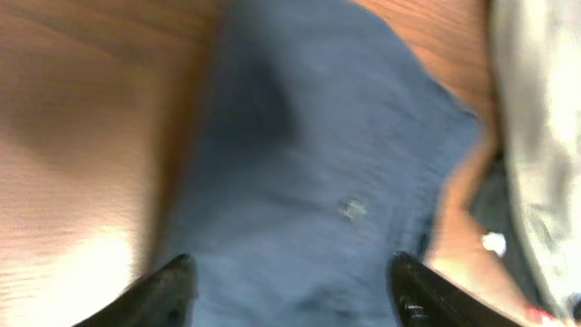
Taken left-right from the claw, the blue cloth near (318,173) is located two centimetres to the right.
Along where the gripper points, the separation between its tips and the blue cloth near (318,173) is twelve centimetres.
